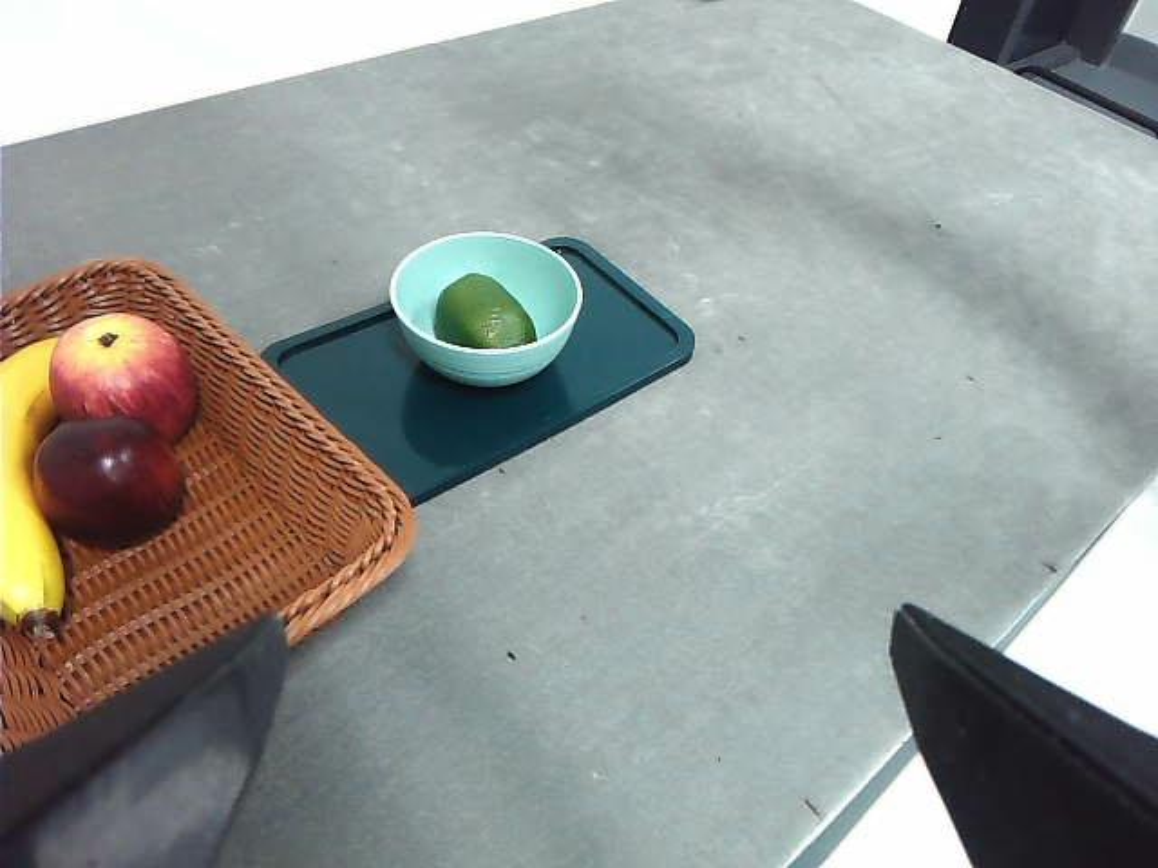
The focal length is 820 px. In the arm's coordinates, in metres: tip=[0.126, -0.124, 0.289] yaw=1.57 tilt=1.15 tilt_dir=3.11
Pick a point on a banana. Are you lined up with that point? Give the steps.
Banana: pixel (22, 523)
Going straight down, the gripper lands: below the picture
Offset right in the picture ~ -0.259 m
Offset up in the picture ~ 0.183 m
Picture right, in the arm's axes = (cos(yaw), sin(yaw)) = (cos(1.57), sin(1.57)) = (0.001, 1.000)
Picture up, in the arm's axes = (-sin(yaw), cos(yaw)) = (-1.000, 0.001)
Move = offset right * picture right + offset up * picture up = -0.259 * (0.001, 1.000) + 0.183 * (-1.000, 0.001) = (-0.183, -0.259) m
Goal = tip + move = (0.126, -0.124) + (-0.183, -0.259) = (-0.057, -0.383) m
Distance to move = sqrt((-0.183)**2 + (-0.259)**2) = 0.317 m
Lined up (within 0.02 m)? 0.317 >= 0.02, so no
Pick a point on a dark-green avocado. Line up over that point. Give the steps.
Dark-green avocado: pixel (482, 313)
Going straight down, the gripper lands: below the picture
Offset right in the picture ~ -0.059 m
Offset up in the picture ~ 0.365 m
Picture right, in the arm's axes = (cos(yaw), sin(yaw)) = (cos(1.57), sin(1.57)) = (0.001, 1.000)
Picture up, in the arm's axes = (-sin(yaw), cos(yaw)) = (-1.000, 0.001)
Move = offset right * picture right + offset up * picture up = -0.059 * (0.001, 1.000) + 0.365 * (-1.000, 0.001) = (-0.365, -0.059) m
Goal = tip + move = (0.126, -0.124) + (-0.365, -0.059) = (-0.239, -0.183) m
Distance to move = sqrt((-0.365)**2 + (-0.059)**2) = 0.370 m
Lined up to begin with (within 0.02 m)? 0.370 >= 0.02, so no
